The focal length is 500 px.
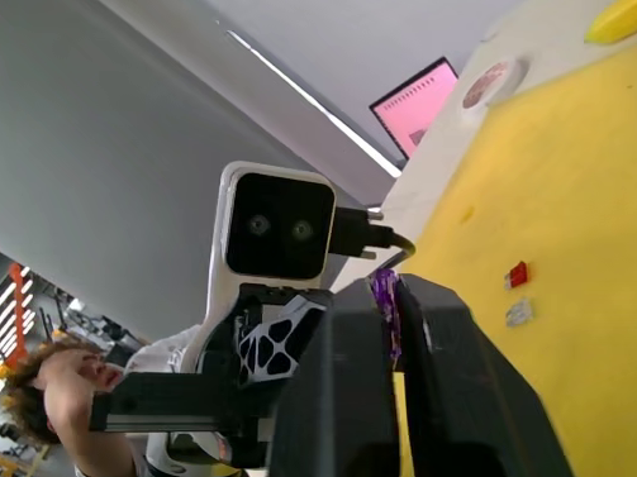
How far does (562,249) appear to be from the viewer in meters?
0.343

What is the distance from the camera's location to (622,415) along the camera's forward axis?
230 millimetres

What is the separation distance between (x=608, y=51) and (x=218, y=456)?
51.0 centimetres

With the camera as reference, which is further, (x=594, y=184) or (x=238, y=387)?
(x=594, y=184)

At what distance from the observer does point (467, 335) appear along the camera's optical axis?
70 millimetres

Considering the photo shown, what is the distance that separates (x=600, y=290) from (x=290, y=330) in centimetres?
22.4

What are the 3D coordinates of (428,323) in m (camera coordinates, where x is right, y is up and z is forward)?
(0.016, -0.012, 0.072)

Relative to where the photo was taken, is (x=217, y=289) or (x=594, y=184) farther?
(x=594, y=184)

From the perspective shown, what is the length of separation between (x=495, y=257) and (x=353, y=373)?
0.371 m

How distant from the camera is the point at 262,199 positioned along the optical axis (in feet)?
0.658

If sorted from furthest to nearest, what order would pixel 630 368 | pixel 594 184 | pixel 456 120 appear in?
1. pixel 456 120
2. pixel 594 184
3. pixel 630 368

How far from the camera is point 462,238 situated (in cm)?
47.8

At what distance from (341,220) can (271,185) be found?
3.9 cm

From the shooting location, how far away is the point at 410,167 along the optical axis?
2.511 feet

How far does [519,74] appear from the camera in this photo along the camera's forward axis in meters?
0.624

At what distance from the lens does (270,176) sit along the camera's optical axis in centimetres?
20.1

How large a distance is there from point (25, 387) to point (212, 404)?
876 mm

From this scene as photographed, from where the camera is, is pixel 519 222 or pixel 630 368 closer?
pixel 630 368

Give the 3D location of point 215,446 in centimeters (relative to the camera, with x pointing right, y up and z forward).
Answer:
(-3.4, -6.9, 16.6)

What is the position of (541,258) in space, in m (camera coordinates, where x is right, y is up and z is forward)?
(0.163, -0.015, 0.356)

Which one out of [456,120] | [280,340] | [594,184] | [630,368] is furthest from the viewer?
[456,120]

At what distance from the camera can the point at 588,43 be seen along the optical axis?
1.736 ft

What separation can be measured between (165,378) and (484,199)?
1.338 feet
